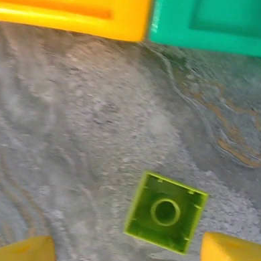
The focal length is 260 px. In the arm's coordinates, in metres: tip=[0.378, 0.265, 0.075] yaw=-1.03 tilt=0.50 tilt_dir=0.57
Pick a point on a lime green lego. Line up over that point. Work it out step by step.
Lime green lego: at (166, 213)
Going straight down, the gripper lands at: (128, 227)
Offset right in the image ≈ 0.018 m
Offset up in the image ≈ 0.005 m
Image right, in the arm's axes = (cos(yaw), sin(yaw)) = (cos(-1.03), sin(-1.03)) = (0.515, -0.857)
Image up, in the arm's axes = (-sin(yaw), cos(yaw)) = (0.857, 0.515)
Move = offset right × image right + offset up × image up = 0.018 × (0.515, -0.857) + 0.005 × (0.857, 0.515) = (0.014, -0.013) m
New position = tip + move = (0.378, 0.265) + (0.014, -0.013) = (0.392, 0.252) m
Distance to move = √(0.014² + (-0.013)²) = 0.019 m
Lined up before moving (within 0.02 m)? 0.019 < 0.02, so yes
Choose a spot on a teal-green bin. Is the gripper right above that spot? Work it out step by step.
Teal-green bin: at (245, 17)
Going straight down, the gripper lands at: (128, 227)
Offset right in the image ≈ 0.049 m
Offset up in the image ≈ 0.090 m
Image right, in the arm's axes = (cos(yaw), sin(yaw)) = (cos(-1.03), sin(-1.03)) = (0.515, -0.857)
Image up, in the arm's axes = (-sin(yaw), cos(yaw)) = (0.857, 0.515)
Move = offset right × image right + offset up × image up = 0.049 × (0.515, -0.857) + 0.090 × (0.857, 0.515) = (0.102, 0.004) m
New position = tip + move = (0.378, 0.265) + (0.102, 0.004) = (0.480, 0.269) m
Distance to move = √(0.102² + 0.004²) = 0.102 m
Lined up (within 0.02 m)? 0.102 ≥ 0.02, so no
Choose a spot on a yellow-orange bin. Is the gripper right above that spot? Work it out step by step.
Yellow-orange bin: at (45, 7)
Going straight down, the gripper lands at: (128, 227)
Offset right in the image ≈ -0.034 m
Offset up in the image ≈ 0.097 m
Image right, in the arm's axes = (cos(yaw), sin(yaw)) = (cos(-1.03), sin(-1.03)) = (0.515, -0.857)
Image up, in the arm's axes = (-sin(yaw), cos(yaw)) = (0.857, 0.515)
Move = offset right × image right + offset up × image up = -0.034 × (0.515, -0.857) + 0.097 × (0.857, 0.515) = (0.066, 0.079) m
New position = tip + move = (0.378, 0.265) + (0.066, 0.079) = (0.444, 0.344) m
Distance to move = √(0.066² + 0.079²) = 0.103 m
Lined up (within 0.02 m)? 0.103 ≥ 0.02, so no
